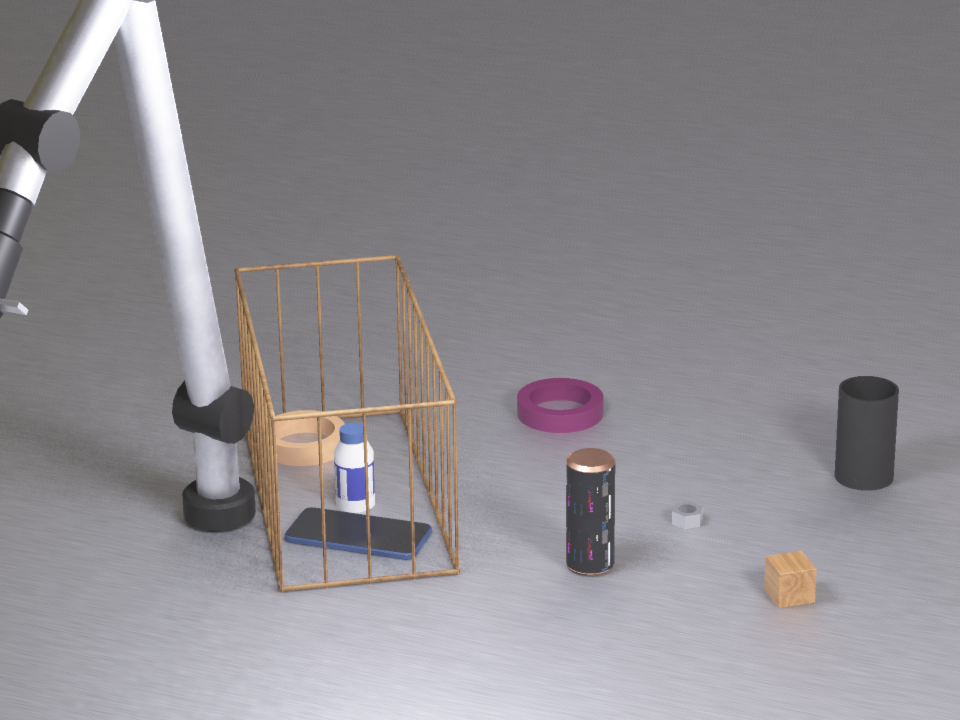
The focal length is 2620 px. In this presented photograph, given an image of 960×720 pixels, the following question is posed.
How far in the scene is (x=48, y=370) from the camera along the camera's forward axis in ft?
11.030

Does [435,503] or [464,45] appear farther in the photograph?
[464,45]

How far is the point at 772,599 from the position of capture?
9.217 feet

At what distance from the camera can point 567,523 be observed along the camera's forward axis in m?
2.853

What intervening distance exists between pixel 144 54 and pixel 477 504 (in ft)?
2.235

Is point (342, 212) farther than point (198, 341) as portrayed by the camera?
Yes

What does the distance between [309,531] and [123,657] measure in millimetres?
310

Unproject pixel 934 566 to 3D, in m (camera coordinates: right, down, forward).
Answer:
(0.499, 0.227, 2.872)

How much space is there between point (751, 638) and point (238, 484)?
0.627m

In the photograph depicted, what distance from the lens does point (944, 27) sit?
4.601 metres

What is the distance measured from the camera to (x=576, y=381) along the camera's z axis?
3.256m

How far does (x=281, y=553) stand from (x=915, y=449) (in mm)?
803

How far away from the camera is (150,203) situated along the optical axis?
9.112 ft

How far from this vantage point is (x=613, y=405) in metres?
3.248

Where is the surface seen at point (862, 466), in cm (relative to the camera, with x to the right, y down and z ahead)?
(44.2, 12.3, 302.3)

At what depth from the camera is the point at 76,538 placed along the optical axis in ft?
9.698

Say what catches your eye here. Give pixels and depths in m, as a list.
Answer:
- phone (354,533): 2.941 m
